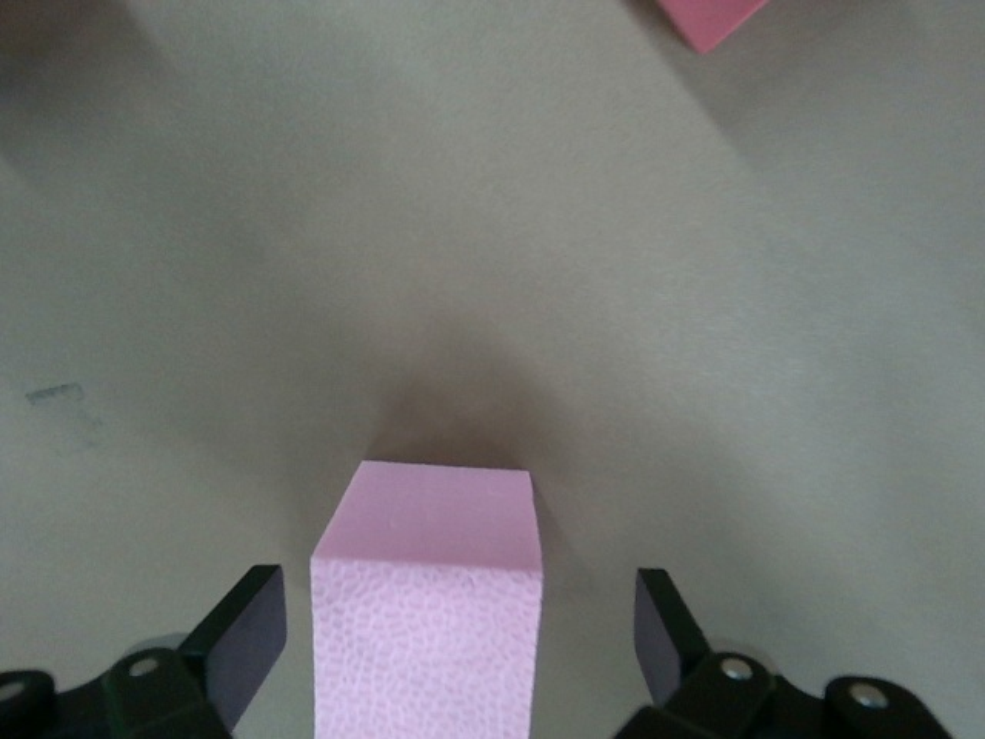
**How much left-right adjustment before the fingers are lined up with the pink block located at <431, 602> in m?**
Left by 0.006 m.

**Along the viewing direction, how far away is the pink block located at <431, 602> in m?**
~0.149 m.

